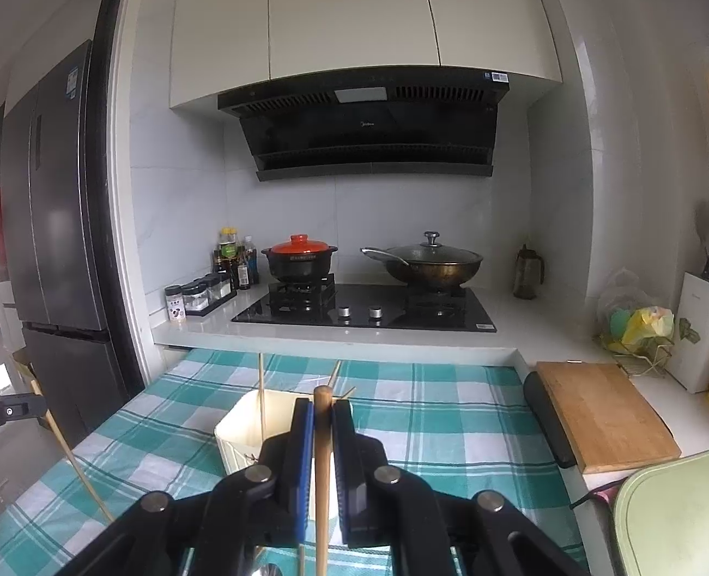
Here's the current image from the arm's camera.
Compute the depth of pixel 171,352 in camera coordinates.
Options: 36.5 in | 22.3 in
36.5 in
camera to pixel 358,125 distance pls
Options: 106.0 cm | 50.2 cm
106.0 cm
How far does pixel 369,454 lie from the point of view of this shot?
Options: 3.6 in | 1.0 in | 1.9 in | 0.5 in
3.6 in
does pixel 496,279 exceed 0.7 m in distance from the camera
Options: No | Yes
Yes
